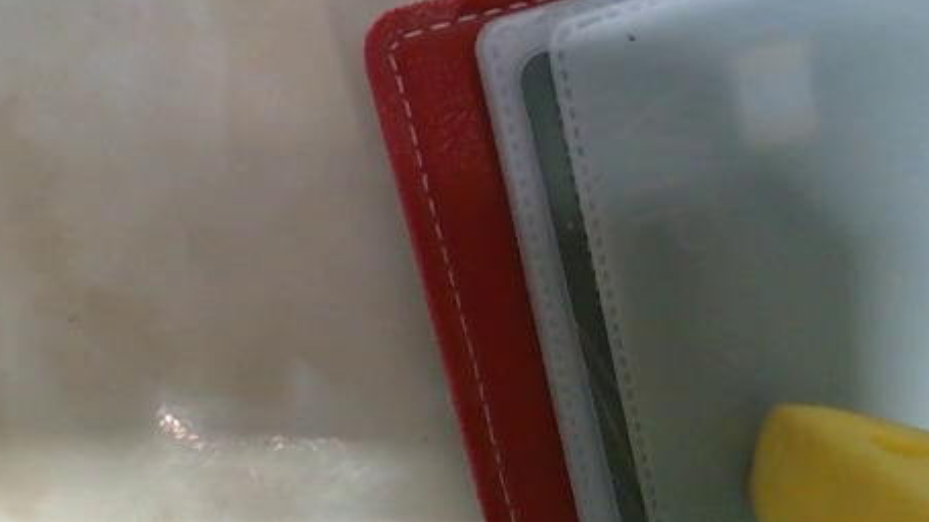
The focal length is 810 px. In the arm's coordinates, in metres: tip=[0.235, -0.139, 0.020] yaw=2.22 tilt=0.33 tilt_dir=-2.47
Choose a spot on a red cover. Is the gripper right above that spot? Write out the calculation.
Red cover: at (424, 72)
Going straight down, the gripper lands at: (355, 400)
Error right in the picture ≈ 0.008 m
Error up in the picture ≈ 0.043 m
Picture right, in the arm's axes = (cos(yaw), sin(yaw)) = (cos(2.22), sin(2.22)) = (-0.605, 0.797)
Picture up, in the arm's axes = (-sin(yaw), cos(yaw)) = (-0.797, -0.605)
Move = error right * picture right + error up * picture up = 0.008 * (-0.605, 0.797) + 0.043 * (-0.797, -0.605) = (-0.039, -0.020) m
Goal = tip + move = (0.235, -0.139) + (-0.039, -0.020) = (0.196, -0.159) m
Distance to move = sqrt((-0.039)^2 + (-0.020)^2) = 0.044 m
Lined up (within 0.02 m)? 0.044 >= 0.02, so no
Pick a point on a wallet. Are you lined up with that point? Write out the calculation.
Wallet: at (704, 164)
Going straight down, the gripper lands at: (355, 400)
Error right in the picture ≈ 0.039 m
Error up in the picture ≈ 0.033 m
Picture right, in the arm's axes = (cos(yaw), sin(yaw)) = (cos(2.22), sin(2.22)) = (-0.605, 0.797)
Picture up, in the arm's axes = (-sin(yaw), cos(yaw)) = (-0.797, -0.605)
Move = error right * picture right + error up * picture up = 0.039 * (-0.605, 0.797) + 0.033 * (-0.797, -0.605) = (-0.050, 0.011) m
Goal = tip + move = (0.235, -0.139) + (-0.050, 0.011) = (0.185, -0.128) m
Distance to move = sqrt((-0.050)^2 + 0.011^2) = 0.051 m
Lined up (within 0.02 m)? 0.051 >= 0.02, so no
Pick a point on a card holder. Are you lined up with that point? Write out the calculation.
Card holder: at (792, 119)
Going straight down, the gripper lands at: (355, 400)
Error right in the picture ≈ 0.048 m
Error up in the picture ≈ 0.038 m
Picture right, in the arm's axes = (cos(yaw), sin(yaw)) = (cos(2.22), sin(2.22)) = (-0.605, 0.797)
Picture up, in the arm's axes = (-sin(yaw), cos(yaw)) = (-0.797, -0.605)
Move = error right * picture right + error up * picture up = 0.048 * (-0.605, 0.797) + 0.038 * (-0.797, -0.605) = (-0.059, 0.015) m
Goal = tip + move = (0.235, -0.139) + (-0.059, 0.015) = (0.176, -0.124) m
Distance to move = sqrt((-0.059)^2 + 0.015^2) = 0.061 m
Lined up (within 0.02 m)? 0.061 >= 0.02, so no
